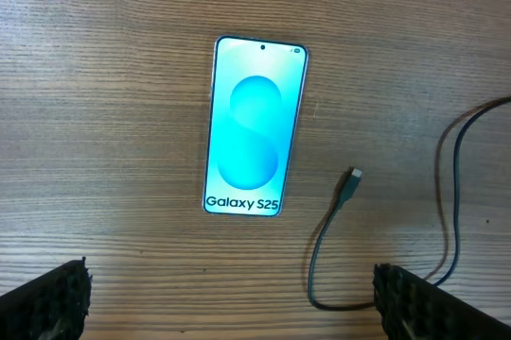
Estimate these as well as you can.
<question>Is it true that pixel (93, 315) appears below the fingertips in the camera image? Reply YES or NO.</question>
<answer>YES</answer>
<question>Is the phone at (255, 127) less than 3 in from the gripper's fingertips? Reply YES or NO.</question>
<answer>NO</answer>
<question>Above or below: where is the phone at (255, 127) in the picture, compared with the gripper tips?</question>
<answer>above</answer>
